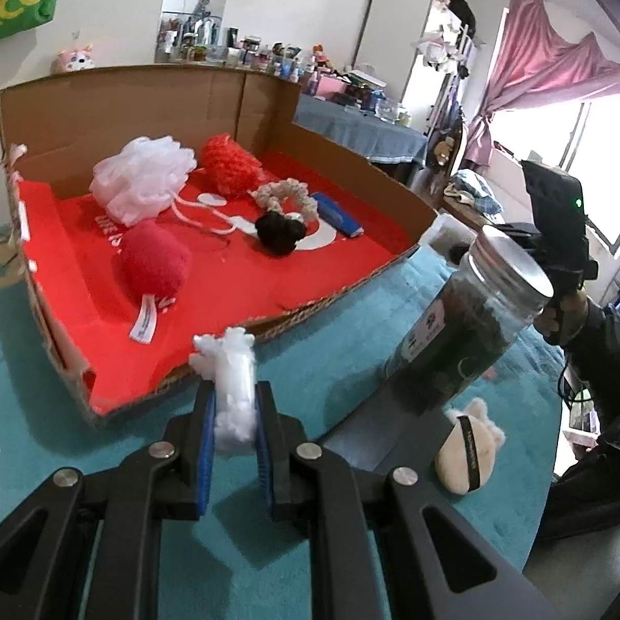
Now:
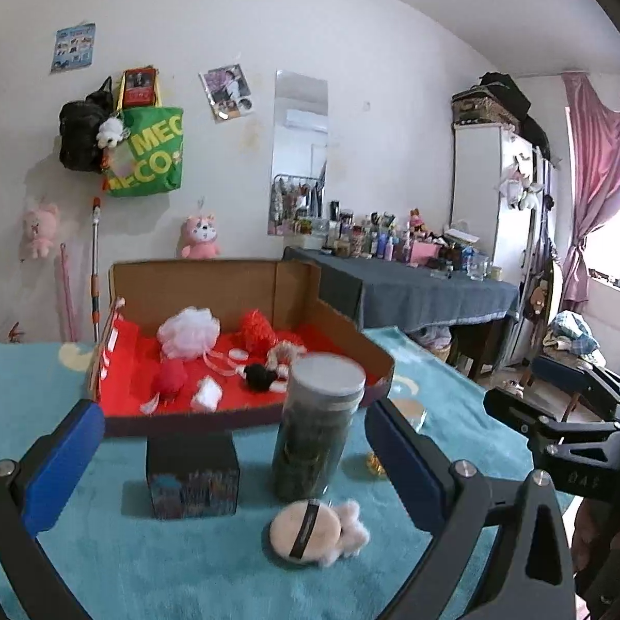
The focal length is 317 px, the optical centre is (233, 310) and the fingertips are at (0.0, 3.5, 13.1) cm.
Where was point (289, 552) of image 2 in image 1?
[468, 486]
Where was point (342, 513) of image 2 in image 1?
[478, 417]
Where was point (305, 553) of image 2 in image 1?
[481, 479]
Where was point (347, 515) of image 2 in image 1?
[481, 418]
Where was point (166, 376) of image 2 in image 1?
[153, 256]
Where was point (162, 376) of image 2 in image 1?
[143, 257]
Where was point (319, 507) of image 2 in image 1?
[470, 420]
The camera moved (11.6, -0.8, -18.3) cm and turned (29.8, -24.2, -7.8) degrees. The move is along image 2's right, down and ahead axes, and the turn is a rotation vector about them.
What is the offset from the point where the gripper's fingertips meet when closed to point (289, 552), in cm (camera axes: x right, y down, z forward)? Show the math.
In image 1: (468, 486)
Lens distortion: too large to triangulate
Estimated depth ≈ 17.7 cm
Right of the camera ≈ 4.1 cm
Down from the camera ≈ 17.5 cm
From the fingertips = (right, down, depth) - fingertips = (4.1, 17.5, 17.7) - (0.0, 3.5, 13.1) = (4.1, 14.0, 4.6) cm
Would closing now pinch that exact spot? no
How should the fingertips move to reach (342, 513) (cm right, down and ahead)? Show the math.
In image 1: (478, 417)
Lens distortion: too large to triangulate
Estimated depth ≈ 20.7 cm
Right of the camera ≈ 8.8 cm
Down from the camera ≈ 16.4 cm
From the fingertips = (right, down, depth) - fingertips = (8.8, 16.4, 20.7) - (0.0, 3.5, 13.1) = (8.8, 12.9, 7.6) cm
Would closing now pinch that exact spot? no
